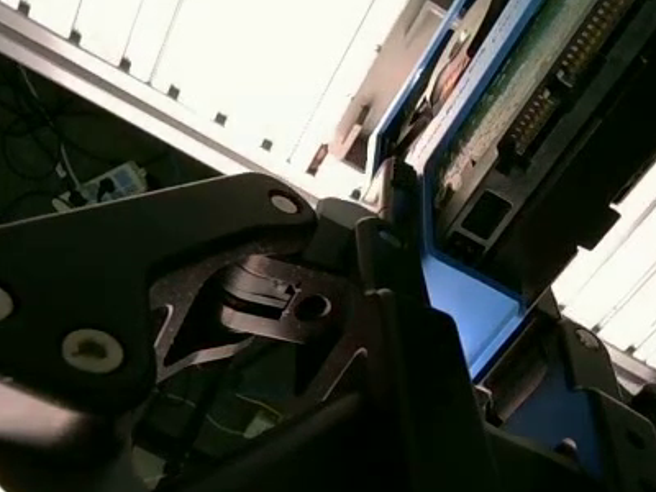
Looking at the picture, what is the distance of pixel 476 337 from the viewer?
13.5cm

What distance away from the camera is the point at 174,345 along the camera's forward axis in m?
0.102

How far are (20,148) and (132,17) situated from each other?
1136mm

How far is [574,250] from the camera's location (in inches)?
5.06

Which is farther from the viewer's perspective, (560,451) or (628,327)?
(628,327)

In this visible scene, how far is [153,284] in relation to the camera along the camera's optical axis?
8.7 cm

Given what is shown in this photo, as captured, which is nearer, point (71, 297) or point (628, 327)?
point (71, 297)

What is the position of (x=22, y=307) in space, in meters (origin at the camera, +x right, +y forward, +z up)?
(-0.033, 0.074, -0.007)

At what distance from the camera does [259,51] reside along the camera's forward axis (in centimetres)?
48.3

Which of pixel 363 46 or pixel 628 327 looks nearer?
pixel 363 46

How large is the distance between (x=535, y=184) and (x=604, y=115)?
0.060ft

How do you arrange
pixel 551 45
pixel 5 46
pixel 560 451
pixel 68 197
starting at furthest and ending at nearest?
pixel 68 197 > pixel 5 46 > pixel 551 45 > pixel 560 451

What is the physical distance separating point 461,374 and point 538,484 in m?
0.018

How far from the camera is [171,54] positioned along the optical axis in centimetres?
49.7

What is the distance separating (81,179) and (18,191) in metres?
0.156

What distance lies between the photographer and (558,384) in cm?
11.3

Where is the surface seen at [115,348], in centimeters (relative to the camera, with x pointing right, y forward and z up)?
(-2.3, 7.4, -1.1)

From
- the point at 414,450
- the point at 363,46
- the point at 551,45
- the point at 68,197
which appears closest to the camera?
the point at 414,450

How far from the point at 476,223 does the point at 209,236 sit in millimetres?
59

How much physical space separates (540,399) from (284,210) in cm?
5.8

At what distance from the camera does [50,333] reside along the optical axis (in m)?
0.073

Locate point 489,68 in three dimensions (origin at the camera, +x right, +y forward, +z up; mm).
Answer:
(37, 146, 40)

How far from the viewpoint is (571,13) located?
0.118m
